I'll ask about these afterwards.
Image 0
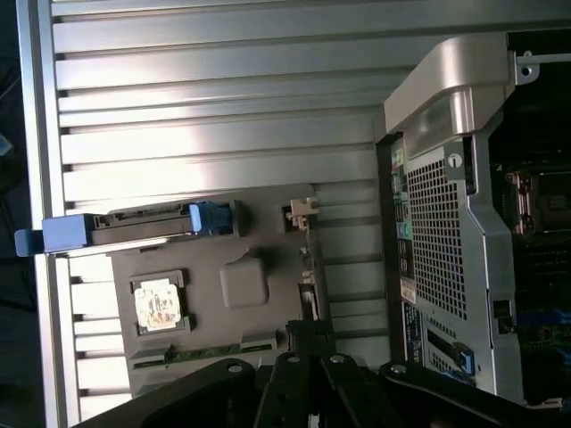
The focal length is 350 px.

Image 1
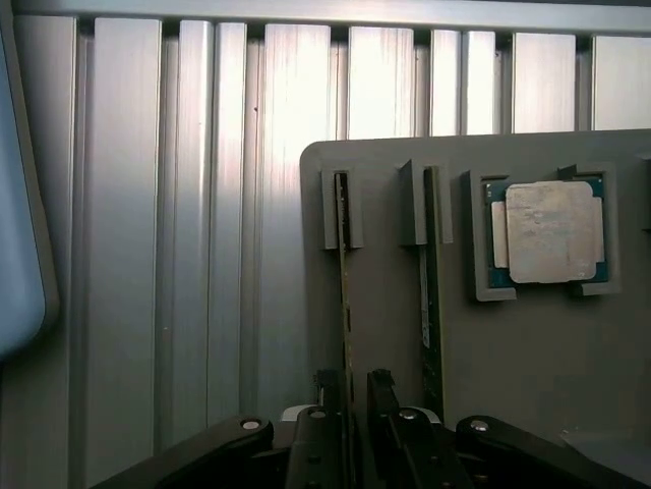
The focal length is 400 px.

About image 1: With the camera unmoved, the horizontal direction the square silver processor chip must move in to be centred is left.
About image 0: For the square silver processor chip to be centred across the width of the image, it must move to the right.
